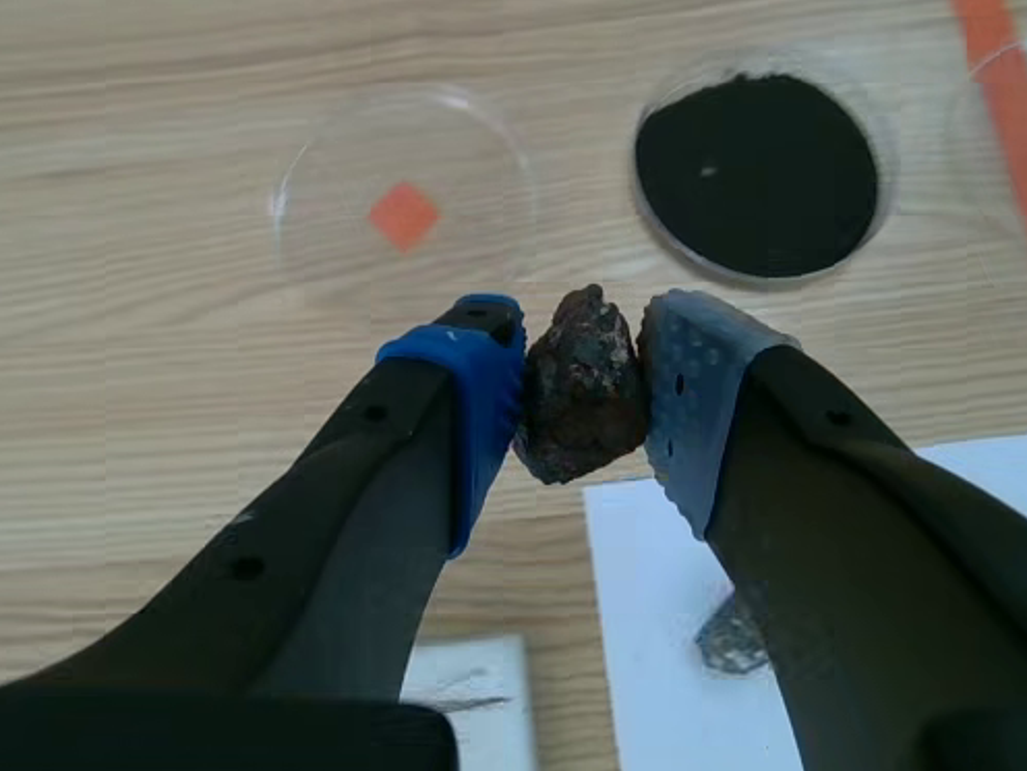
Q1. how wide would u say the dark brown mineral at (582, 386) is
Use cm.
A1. Roughly 2.0 cm.

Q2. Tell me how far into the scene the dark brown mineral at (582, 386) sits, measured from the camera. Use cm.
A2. Roughly 12.7 cm.

